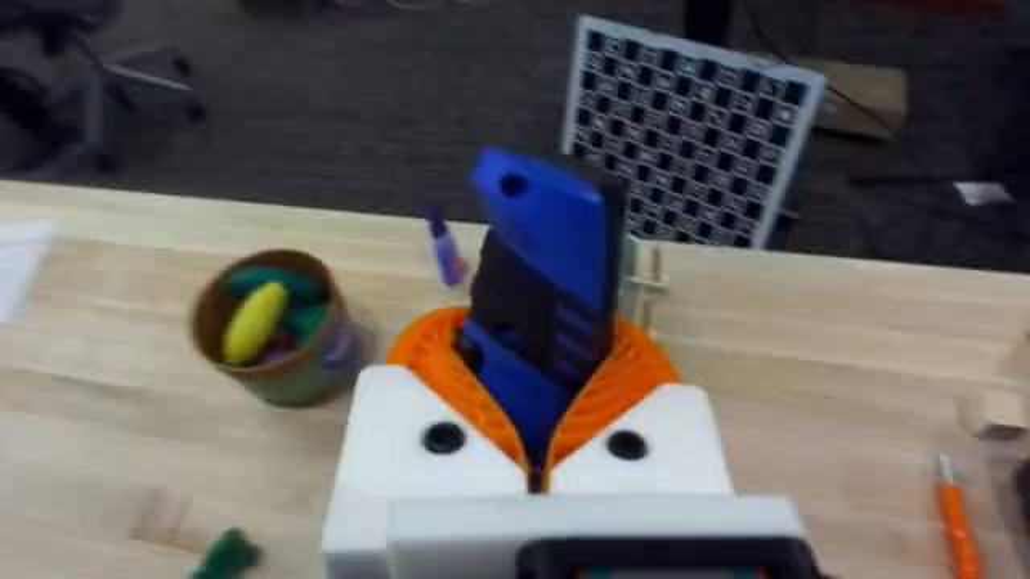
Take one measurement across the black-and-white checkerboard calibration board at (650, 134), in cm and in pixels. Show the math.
Physical size ≈ 65.9 cm
Edge pixels: (565, 114), (795, 170)
Size in pixels = √((795 − 565)² + (170 − 114)²) = 237 px
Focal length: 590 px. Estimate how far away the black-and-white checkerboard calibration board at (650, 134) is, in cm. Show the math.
Distance from the camera = focal length × physical size ÷ size in pixels = 590 × 65.9 ÷ 237 = 164.1 cm
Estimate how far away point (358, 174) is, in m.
2.184
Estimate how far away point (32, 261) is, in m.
0.749
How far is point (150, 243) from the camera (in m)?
0.751
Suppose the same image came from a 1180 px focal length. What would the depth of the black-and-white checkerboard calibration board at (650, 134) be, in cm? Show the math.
Distance from the camera = focal length × physical size ÷ size in pixels = 1180 × 65.9 ÷ 237 = 328.1 cm
